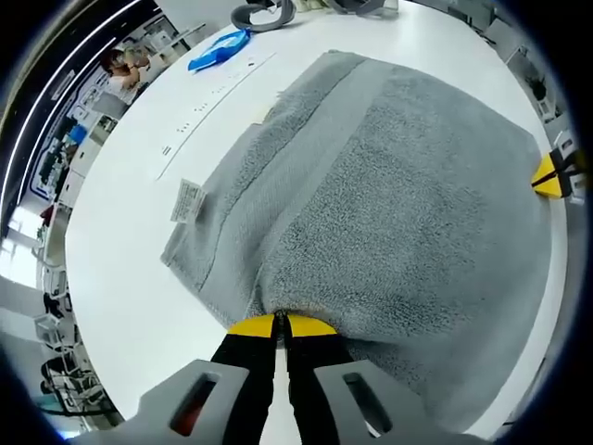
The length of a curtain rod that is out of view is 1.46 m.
**Question:** distance camera the surface at 172,276
A rough figure will do.
**Answer:** 16 cm

**Question:** Which one is more distant from the lens: the surface at 202,353 or the surface at 333,332?
**Answer:** The surface at 202,353

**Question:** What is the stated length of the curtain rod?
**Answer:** 1.46 m

**Question:** Relative to the camera, is the surface at 346,239 farther off than the surface at 155,348?
**Answer:** No

**Question:** Estimate the distance from the camera to the white label located at 186,200. A rough figure will do.
**Answer:** 16 cm

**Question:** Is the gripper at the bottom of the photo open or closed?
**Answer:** The gripper is closed, with its yellow tips close together.

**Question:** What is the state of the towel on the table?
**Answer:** The towel is spread mostly flat across the table.

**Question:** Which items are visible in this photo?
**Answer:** A grey towel with a white label, a white table, a blue packet, yellow-tipped grippers, and a background room with chairs and a seated person are visible.

